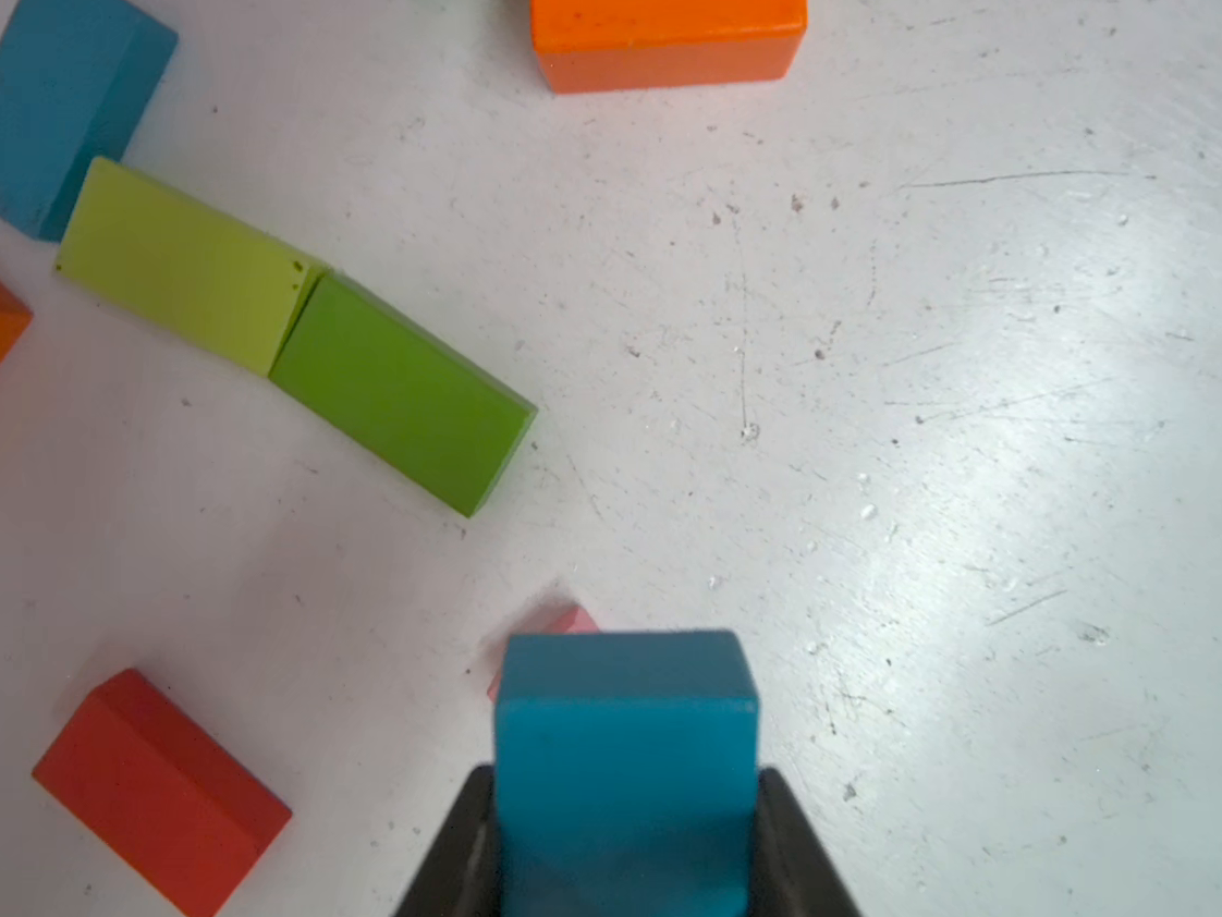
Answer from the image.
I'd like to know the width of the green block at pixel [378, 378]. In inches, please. Around 1.2 inches across.
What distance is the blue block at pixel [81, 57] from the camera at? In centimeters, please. Depth: 17.6 centimeters.
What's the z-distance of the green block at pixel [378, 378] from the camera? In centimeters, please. Estimated at 17.8 centimeters.
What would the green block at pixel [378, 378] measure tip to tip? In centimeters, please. Roughly 6.1 centimeters at its longest.
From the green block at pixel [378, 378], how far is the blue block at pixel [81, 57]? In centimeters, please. About 10.2 centimeters, straight-line.
